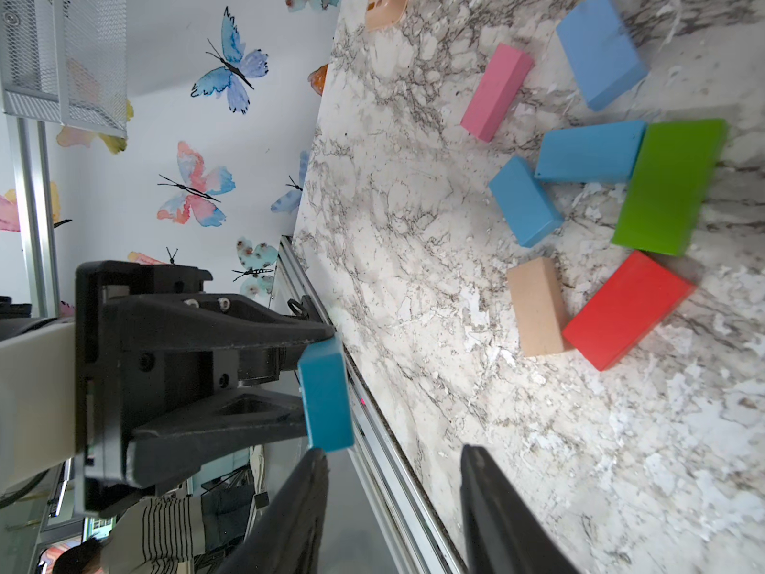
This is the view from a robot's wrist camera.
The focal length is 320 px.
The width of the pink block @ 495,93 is 31 millimeters.
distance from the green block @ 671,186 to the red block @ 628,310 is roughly 61 millimeters
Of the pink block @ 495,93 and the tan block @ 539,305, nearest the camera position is the tan block.
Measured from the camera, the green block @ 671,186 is 160 millimeters away.
